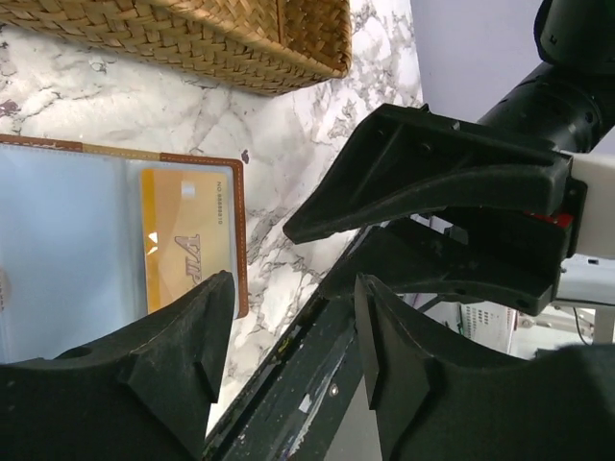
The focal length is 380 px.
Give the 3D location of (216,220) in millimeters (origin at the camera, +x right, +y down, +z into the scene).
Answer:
(-55, -9, 219)

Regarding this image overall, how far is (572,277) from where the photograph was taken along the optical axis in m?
0.688

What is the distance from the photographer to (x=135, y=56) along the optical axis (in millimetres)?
173

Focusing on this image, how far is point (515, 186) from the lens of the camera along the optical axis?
14.4 centimetres

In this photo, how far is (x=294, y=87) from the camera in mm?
253

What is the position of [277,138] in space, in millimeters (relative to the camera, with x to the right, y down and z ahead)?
(-26, -75, 291)

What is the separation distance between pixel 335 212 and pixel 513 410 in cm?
14.6

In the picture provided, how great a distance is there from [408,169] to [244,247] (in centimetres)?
12.1

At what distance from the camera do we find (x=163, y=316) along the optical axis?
97mm

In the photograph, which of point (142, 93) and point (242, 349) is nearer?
point (142, 93)

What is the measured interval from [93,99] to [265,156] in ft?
0.414

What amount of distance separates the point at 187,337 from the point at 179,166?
0.432ft

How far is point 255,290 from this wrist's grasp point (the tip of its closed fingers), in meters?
0.131

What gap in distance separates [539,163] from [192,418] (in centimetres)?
14.4

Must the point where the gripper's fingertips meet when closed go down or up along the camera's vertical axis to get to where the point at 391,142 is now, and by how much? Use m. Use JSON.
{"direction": "up", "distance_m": 0.063}

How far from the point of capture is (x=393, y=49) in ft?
1.645

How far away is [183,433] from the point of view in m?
0.090

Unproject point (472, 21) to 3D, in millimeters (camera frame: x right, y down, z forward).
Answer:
(242, -320, 557)

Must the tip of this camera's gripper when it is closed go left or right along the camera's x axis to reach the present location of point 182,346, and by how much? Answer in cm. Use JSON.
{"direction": "left", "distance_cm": 2.4}

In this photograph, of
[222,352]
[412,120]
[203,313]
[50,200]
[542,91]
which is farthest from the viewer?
[542,91]

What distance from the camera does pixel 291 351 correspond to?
0.322 metres

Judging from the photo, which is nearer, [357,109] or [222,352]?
[222,352]

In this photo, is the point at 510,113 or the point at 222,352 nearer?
the point at 222,352

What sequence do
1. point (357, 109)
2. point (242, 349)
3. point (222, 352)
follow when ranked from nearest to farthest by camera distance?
point (222, 352)
point (242, 349)
point (357, 109)

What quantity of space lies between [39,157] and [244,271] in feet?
0.432

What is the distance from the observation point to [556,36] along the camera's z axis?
18.3 centimetres

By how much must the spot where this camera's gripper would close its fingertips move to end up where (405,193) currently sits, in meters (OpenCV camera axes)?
(0.048, -0.037, 0.018)
